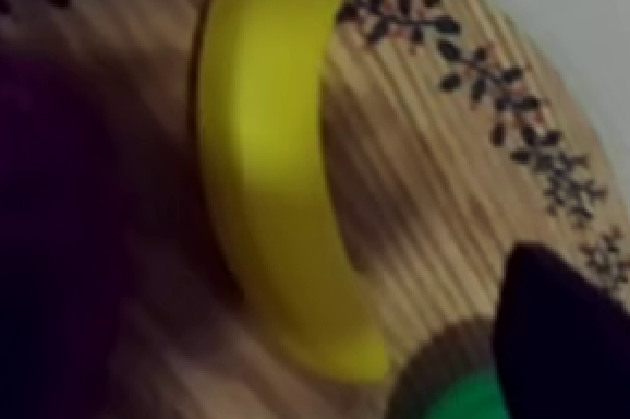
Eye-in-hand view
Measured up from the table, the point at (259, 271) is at 1.0 in.
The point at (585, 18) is 0.0 in above the table.
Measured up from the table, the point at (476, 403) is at 1.4 in.
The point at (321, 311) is 1.0 in above the table.
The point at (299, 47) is 1.3 in above the table.
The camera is 9.1 in above the table.
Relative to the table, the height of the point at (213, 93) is 1.0 in.
